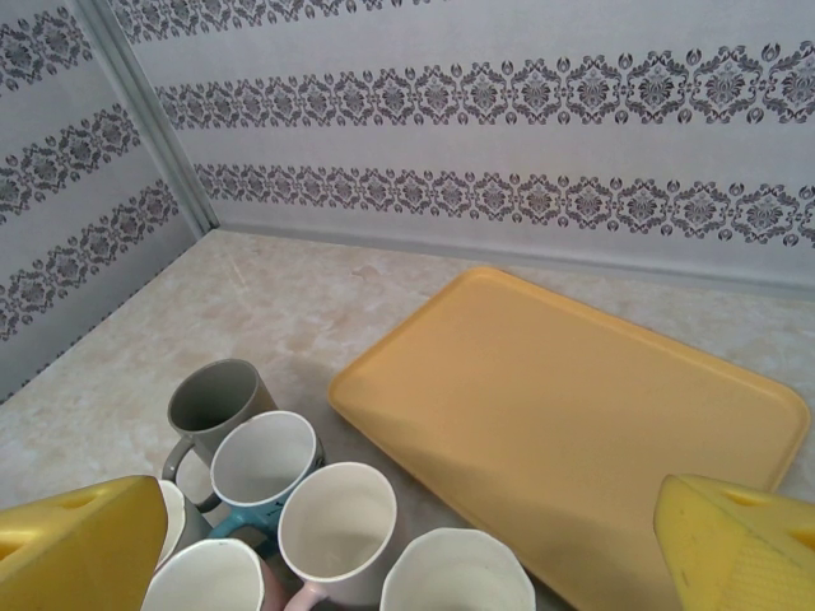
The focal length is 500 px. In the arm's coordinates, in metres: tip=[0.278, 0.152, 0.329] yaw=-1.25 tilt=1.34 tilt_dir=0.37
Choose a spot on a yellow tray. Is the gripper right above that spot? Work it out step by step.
Yellow tray: pixel (574, 395)
Spot straight below the gripper: below the picture
Gap right in the picture: about 0.101 m
Gap up in the picture: about 0.271 m
Picture right, in the arm's axes = (cos(yaw), sin(yaw)) = (cos(-1.25), sin(-1.25)) = (0.315, -0.949)
Picture up, in the arm's axes = (-sin(yaw), cos(yaw)) = (0.949, 0.315)
Move = gap right * picture right + gap up * picture up = 0.101 * (0.315, -0.949) + 0.271 * (0.949, 0.315) = (0.289, -0.010) m
Goal = tip + move = (0.278, 0.152) + (0.289, -0.010) = (0.567, 0.142) m
Length of the move = sqrt(0.289^2 + (-0.010)^2) = 0.289 m
Lined up (within 0.02 m)? 0.289 >= 0.02, so no
